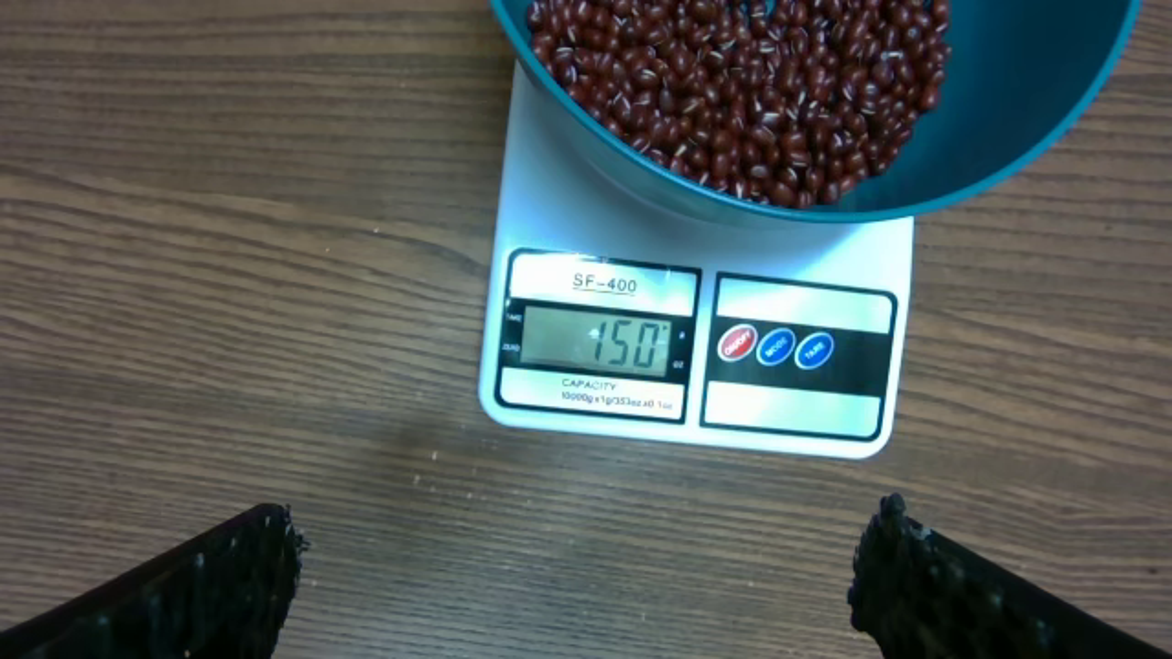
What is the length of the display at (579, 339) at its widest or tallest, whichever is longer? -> 51 millimetres
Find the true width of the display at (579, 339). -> 19 millimetres
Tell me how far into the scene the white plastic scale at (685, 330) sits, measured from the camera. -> 212 millimetres
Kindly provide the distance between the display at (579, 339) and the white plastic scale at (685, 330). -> 38 millimetres
